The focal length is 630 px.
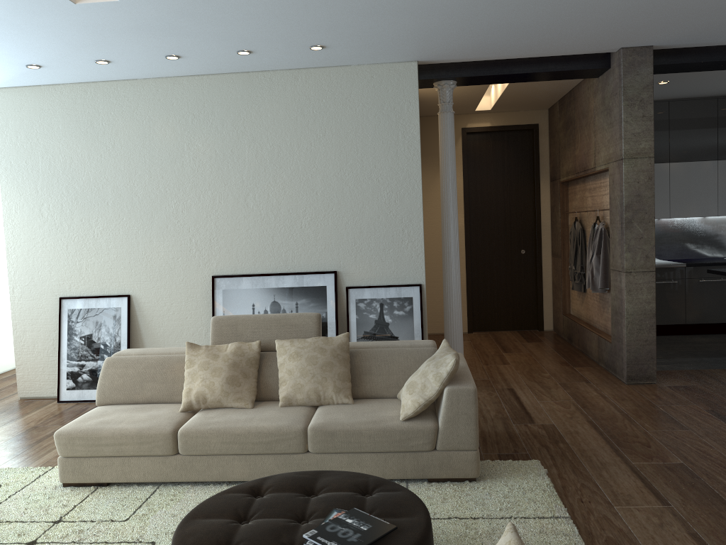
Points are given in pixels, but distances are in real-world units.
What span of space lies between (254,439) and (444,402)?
1137 millimetres

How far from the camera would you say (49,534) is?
3260 millimetres

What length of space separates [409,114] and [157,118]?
2348mm

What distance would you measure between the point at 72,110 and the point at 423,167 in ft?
14.6

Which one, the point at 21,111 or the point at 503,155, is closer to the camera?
the point at 21,111

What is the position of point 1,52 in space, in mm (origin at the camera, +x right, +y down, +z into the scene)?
(-2786, -1698, 4849)

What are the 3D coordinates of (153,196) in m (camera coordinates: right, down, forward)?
(-1.97, -0.72, 5.92)

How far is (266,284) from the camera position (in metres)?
5.87

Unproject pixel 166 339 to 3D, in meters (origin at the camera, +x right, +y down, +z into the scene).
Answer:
(-1.88, 0.64, 6.02)

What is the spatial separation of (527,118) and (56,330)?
247 inches

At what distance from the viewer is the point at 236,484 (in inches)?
149

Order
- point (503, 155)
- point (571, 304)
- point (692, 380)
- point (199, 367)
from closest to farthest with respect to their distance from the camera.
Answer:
1. point (199, 367)
2. point (692, 380)
3. point (571, 304)
4. point (503, 155)

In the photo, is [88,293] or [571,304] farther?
[571,304]

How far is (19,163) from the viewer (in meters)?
6.00

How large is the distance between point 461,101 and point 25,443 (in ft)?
19.0

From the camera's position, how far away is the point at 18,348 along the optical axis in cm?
614

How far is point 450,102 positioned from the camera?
6.07 metres

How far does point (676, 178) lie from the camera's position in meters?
8.13

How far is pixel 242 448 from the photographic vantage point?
12.2ft

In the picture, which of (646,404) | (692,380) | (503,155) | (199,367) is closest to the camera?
(199,367)

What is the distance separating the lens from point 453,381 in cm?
376

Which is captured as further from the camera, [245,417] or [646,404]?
[646,404]

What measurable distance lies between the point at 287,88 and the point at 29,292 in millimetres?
3175
